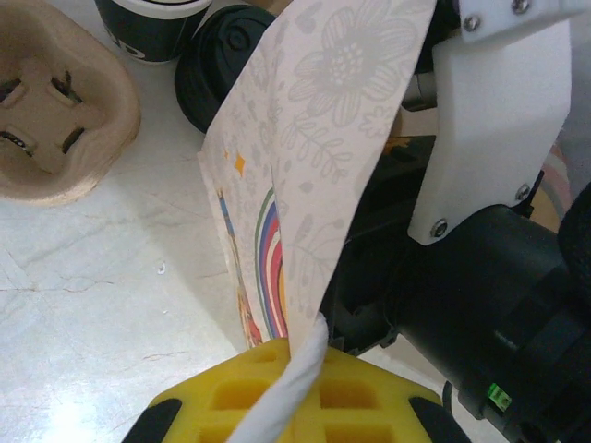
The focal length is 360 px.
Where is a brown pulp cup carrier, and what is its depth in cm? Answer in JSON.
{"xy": [68, 96], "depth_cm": 24.9}
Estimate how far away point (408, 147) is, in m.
0.141
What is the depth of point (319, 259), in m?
0.078
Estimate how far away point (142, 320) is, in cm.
28.8
